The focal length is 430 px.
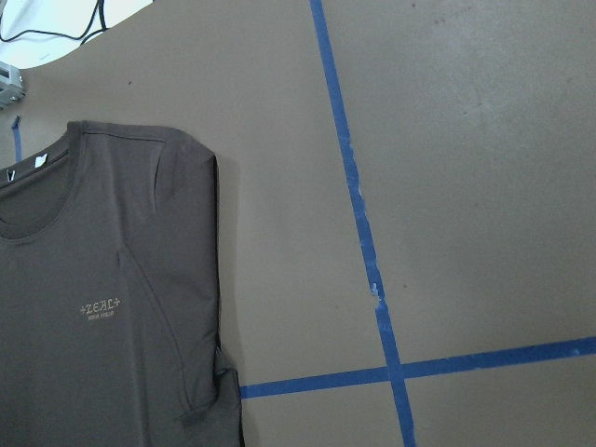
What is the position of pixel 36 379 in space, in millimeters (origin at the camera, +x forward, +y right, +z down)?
(452, -276, 166)

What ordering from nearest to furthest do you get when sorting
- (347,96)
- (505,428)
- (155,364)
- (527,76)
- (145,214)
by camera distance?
(505,428) → (527,76) → (347,96) → (155,364) → (145,214)

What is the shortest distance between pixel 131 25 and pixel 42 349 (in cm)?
36.1

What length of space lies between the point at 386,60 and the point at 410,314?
19.6 centimetres

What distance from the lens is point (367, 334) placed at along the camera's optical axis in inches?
12.40

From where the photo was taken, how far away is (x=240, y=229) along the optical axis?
0.374 metres

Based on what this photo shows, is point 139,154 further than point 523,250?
Yes

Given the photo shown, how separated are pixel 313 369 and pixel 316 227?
0.357ft

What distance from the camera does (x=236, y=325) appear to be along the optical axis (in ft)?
1.190

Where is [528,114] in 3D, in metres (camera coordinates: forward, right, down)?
(0.291, 0.155, -0.073)

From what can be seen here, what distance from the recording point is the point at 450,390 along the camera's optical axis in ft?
0.941

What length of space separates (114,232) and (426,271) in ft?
1.007

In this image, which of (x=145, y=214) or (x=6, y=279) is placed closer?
(x=145, y=214)

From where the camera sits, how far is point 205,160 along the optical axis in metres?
0.399

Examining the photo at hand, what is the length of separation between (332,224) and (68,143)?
33.0cm

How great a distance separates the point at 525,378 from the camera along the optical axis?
0.885ft

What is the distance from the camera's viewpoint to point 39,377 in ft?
1.478

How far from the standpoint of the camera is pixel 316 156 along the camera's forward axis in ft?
1.159

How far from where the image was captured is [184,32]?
0.434 m

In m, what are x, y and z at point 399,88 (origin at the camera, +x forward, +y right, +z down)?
(0.332, 0.078, -0.103)

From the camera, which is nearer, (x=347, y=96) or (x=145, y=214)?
(x=347, y=96)

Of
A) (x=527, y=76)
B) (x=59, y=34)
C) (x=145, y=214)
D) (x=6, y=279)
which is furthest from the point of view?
(x=59, y=34)

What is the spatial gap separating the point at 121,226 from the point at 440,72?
1.070 feet
